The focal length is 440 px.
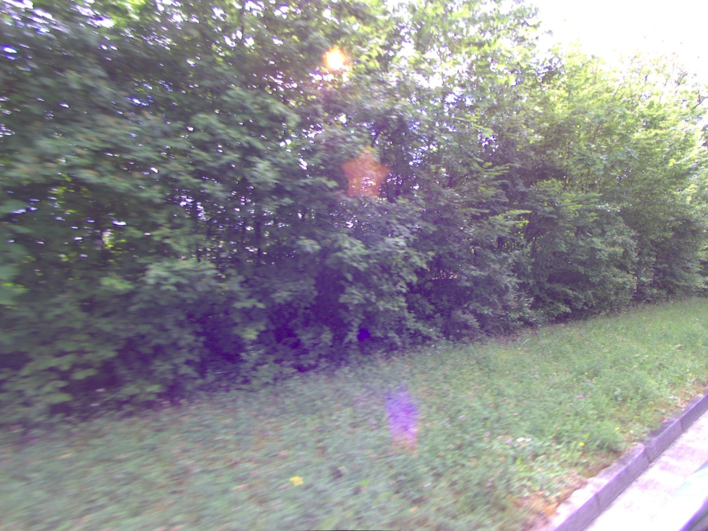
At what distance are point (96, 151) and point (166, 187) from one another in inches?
22.0

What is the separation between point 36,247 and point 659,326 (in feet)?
30.3

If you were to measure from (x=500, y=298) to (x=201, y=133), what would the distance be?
5.42 meters

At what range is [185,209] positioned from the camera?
3.75 meters

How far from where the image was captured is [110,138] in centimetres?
313

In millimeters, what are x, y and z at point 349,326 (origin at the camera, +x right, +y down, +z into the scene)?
(-75, 1008, 7497)

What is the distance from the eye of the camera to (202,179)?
4.02 meters

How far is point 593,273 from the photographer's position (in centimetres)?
915

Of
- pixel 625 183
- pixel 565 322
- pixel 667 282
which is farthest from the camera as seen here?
pixel 667 282

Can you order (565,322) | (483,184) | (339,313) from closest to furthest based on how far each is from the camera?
(339,313) → (483,184) → (565,322)

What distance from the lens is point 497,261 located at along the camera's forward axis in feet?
23.0

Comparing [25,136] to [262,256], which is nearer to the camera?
[25,136]

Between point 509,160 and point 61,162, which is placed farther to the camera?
point 509,160

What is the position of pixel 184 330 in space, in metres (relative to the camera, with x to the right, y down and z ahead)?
(-2.20, 0.81, 5.69)

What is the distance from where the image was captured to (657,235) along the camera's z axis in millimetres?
13432

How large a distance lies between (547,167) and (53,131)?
24.7 ft

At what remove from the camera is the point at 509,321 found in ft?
26.2

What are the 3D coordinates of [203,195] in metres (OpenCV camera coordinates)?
(-1.25, -0.56, 3.64)

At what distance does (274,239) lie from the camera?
186 inches

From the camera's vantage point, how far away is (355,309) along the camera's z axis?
5.29 m

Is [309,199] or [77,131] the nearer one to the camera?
[77,131]

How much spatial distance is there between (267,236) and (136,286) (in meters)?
1.29

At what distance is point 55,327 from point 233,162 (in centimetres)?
184
